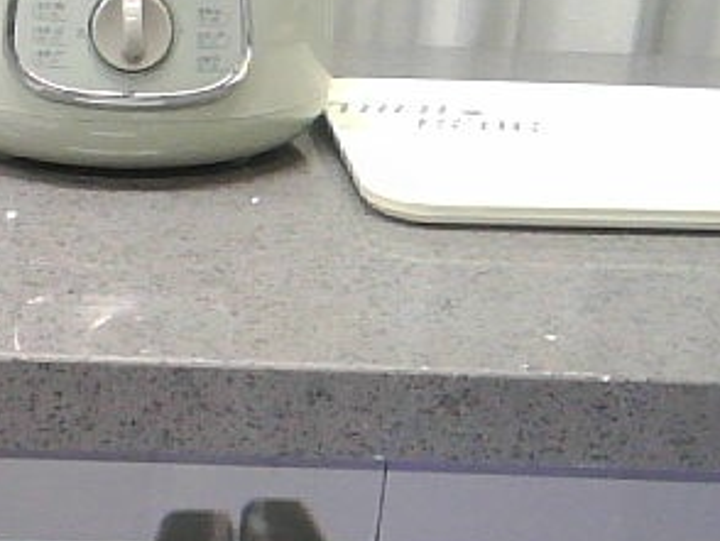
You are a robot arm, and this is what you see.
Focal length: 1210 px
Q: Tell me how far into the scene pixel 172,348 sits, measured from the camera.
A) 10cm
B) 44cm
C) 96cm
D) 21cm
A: B)
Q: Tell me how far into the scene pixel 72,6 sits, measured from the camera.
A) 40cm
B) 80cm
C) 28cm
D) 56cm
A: D)
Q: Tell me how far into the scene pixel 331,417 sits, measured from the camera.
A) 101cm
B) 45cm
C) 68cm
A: B)
